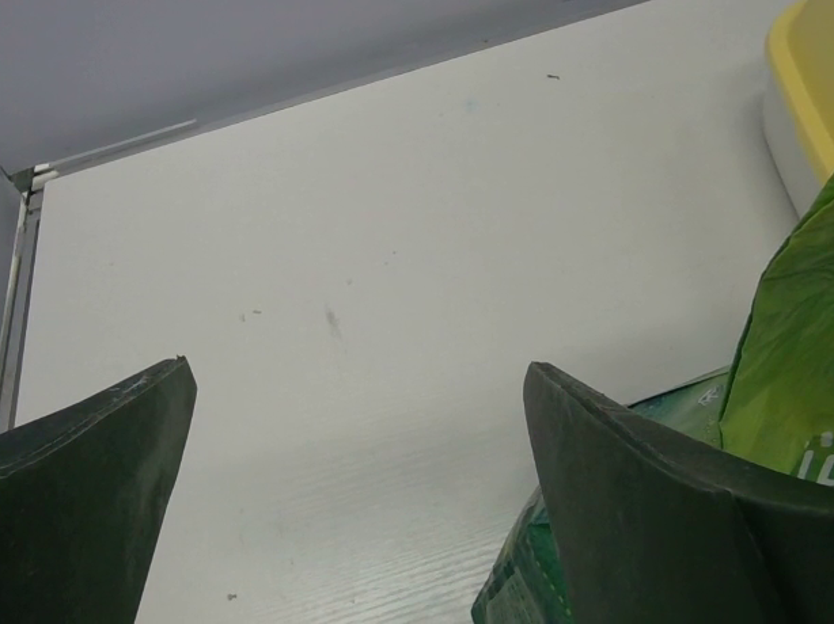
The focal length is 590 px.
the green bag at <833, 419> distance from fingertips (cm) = 15.4
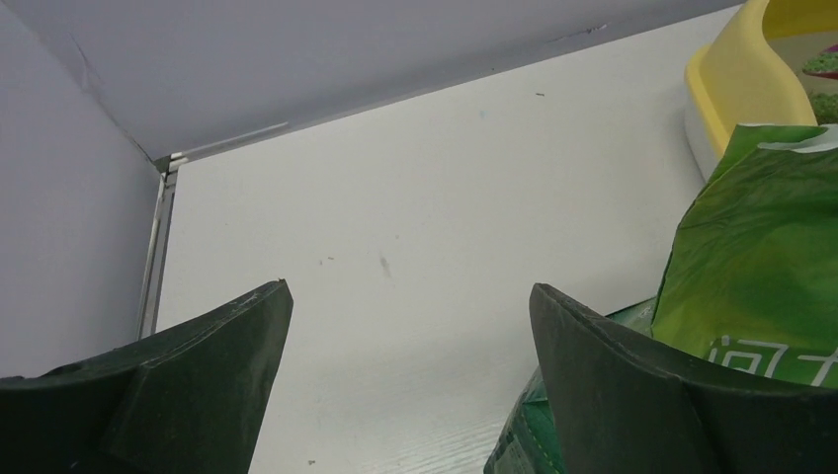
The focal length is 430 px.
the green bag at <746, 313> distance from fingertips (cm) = 15.3
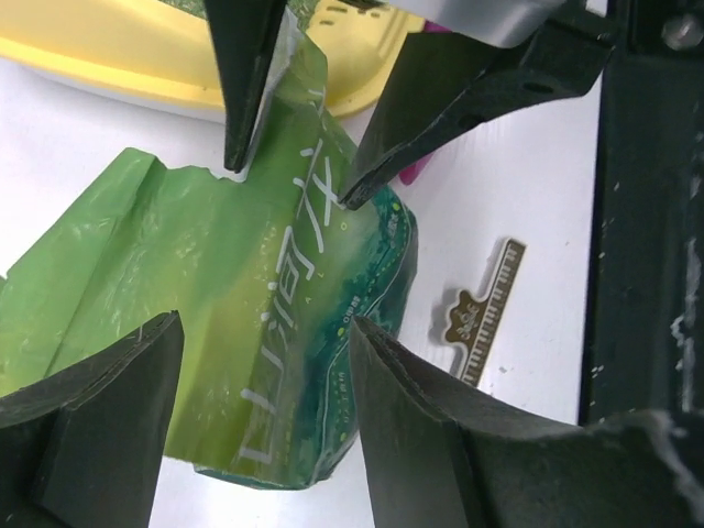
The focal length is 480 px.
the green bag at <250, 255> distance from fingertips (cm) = 4.9
